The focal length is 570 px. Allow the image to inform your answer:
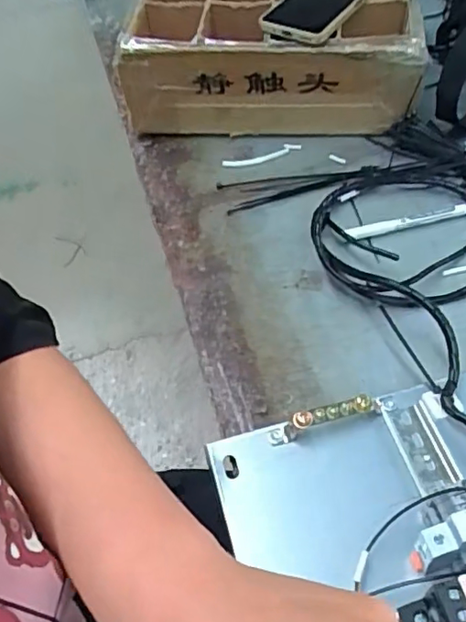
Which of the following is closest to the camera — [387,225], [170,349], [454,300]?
[454,300]

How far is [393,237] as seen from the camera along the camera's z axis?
1.857 ft

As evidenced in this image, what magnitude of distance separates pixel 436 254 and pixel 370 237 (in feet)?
0.219

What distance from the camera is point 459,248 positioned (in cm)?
54.7

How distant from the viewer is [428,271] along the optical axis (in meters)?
0.522

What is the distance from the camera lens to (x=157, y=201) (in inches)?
24.77

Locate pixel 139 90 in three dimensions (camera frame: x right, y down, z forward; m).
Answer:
(-0.100, -0.240, 0.656)

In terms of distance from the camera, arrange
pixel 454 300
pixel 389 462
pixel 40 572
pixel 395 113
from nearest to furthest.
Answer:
pixel 40 572 < pixel 389 462 < pixel 454 300 < pixel 395 113

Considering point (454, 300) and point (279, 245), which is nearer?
point (454, 300)

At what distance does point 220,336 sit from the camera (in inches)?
20.08

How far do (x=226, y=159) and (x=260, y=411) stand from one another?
0.331 meters

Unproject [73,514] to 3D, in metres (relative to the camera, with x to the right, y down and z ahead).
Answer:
(-0.067, 0.086, 0.236)

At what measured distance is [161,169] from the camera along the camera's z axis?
66.5 centimetres

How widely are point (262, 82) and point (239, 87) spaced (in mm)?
25

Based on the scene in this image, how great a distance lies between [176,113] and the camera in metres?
0.681

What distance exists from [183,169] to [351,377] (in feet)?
1.075

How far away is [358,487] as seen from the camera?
399 mm

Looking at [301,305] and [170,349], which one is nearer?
[301,305]

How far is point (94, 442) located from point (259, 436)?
0.182 meters

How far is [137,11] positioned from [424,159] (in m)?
0.402

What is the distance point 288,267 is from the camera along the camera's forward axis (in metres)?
0.551

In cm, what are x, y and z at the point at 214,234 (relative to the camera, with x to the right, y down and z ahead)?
(-1.7, -7.7, 58.7)

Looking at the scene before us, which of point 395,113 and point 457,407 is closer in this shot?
point 457,407
